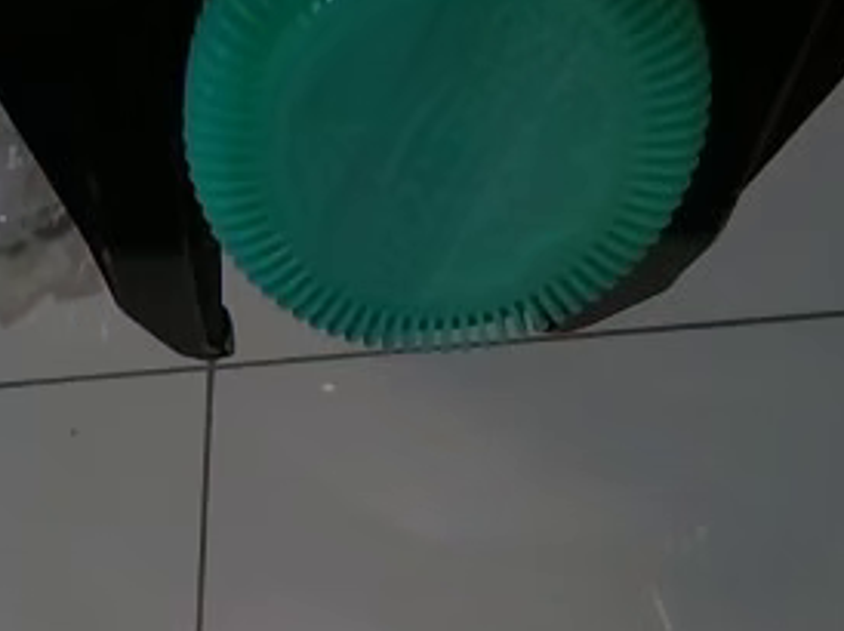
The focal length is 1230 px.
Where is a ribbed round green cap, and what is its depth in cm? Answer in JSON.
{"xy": [448, 69], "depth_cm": 6.6}
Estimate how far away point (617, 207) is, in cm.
7.2
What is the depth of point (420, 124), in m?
0.07
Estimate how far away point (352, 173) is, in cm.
7.0
